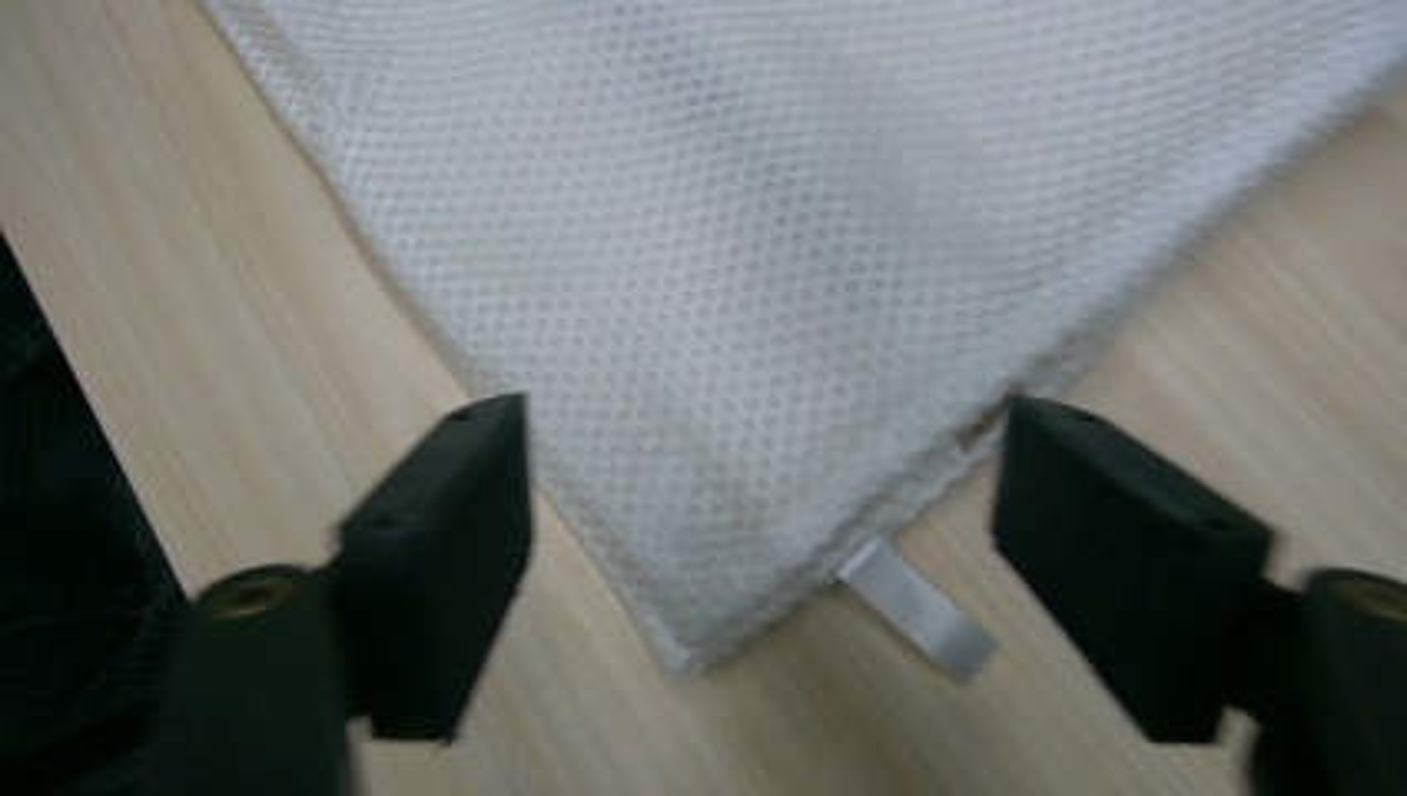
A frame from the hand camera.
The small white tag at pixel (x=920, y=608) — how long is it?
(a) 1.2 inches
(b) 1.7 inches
(a) 1.2 inches
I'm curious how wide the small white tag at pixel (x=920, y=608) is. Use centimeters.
1.2 centimeters
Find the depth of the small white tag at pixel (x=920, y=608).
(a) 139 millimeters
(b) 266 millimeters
(a) 139 millimeters
